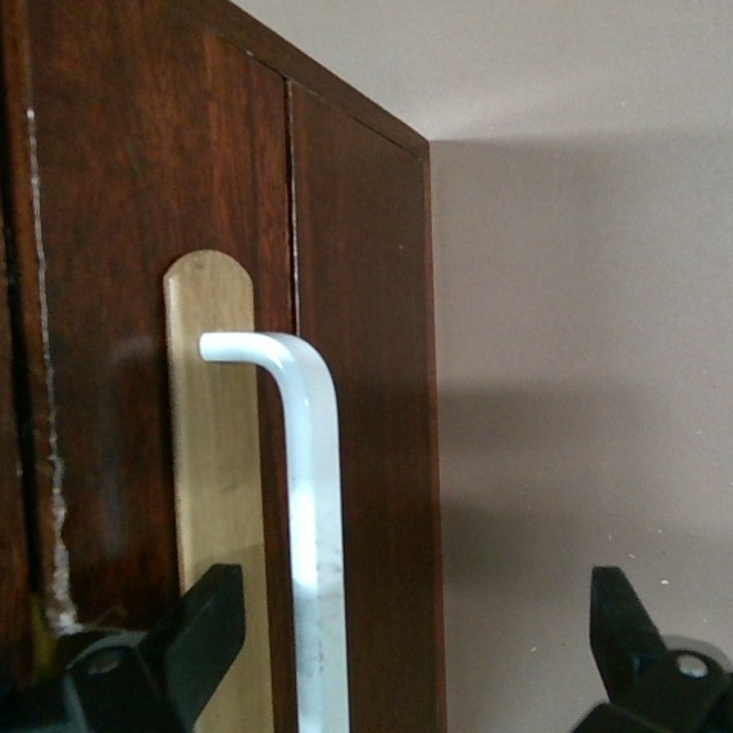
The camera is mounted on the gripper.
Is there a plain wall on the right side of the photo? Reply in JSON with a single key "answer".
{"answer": "yes"}
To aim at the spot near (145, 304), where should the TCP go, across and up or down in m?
left 0.062; up 0.080
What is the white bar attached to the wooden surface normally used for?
Pulling a door open or shut
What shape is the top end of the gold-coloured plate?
Rounded, like an arch
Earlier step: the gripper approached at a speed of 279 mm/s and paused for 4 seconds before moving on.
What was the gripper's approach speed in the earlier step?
279 mm/s
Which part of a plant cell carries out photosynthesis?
The chloroplast
